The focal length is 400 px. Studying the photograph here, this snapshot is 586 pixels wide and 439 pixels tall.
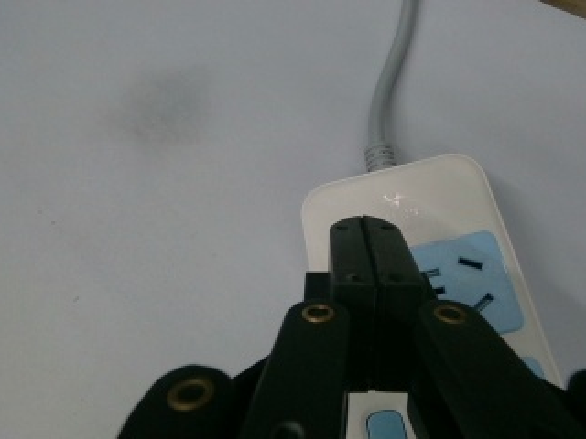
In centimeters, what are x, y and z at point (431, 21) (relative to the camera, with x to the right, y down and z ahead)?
(7.2, -10.3, 20.1)

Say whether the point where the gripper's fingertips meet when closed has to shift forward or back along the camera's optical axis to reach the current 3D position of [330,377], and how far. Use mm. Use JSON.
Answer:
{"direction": "back", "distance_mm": 56}

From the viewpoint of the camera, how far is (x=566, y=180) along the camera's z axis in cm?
15.8

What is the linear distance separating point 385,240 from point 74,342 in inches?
6.66

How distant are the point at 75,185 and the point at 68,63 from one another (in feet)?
0.307

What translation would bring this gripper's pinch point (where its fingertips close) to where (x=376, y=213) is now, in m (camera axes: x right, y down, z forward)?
(0.014, -0.009, 0.034)

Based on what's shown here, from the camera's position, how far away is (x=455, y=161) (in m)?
0.145

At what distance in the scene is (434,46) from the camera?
0.196m

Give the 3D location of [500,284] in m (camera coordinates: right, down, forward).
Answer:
(0.068, 0.021, 0.125)

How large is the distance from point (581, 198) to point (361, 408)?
0.400ft

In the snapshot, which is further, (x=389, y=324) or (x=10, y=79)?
(x=10, y=79)

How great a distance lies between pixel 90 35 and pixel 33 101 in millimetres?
56

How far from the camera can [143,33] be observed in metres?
0.255

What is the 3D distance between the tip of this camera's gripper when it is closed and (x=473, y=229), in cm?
5.1

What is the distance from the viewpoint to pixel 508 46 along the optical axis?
0.184 metres

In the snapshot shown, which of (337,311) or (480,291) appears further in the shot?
(480,291)

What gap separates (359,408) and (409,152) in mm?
112

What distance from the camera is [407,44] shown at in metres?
0.199

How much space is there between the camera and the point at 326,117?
19.8 centimetres

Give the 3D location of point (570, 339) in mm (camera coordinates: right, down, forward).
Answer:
(103, 44, 140)

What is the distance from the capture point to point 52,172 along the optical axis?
0.765 feet

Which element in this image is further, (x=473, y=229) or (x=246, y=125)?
(x=246, y=125)

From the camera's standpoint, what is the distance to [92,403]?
7.06 inches

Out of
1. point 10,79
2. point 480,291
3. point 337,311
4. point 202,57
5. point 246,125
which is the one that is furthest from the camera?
point 10,79

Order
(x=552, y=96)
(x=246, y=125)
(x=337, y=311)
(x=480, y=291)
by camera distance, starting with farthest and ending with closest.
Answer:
(x=246, y=125) → (x=552, y=96) → (x=480, y=291) → (x=337, y=311)

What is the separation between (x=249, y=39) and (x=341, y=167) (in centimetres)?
10.2

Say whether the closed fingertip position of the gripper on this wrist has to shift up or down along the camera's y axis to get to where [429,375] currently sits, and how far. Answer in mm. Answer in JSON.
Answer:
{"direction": "down", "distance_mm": 19}
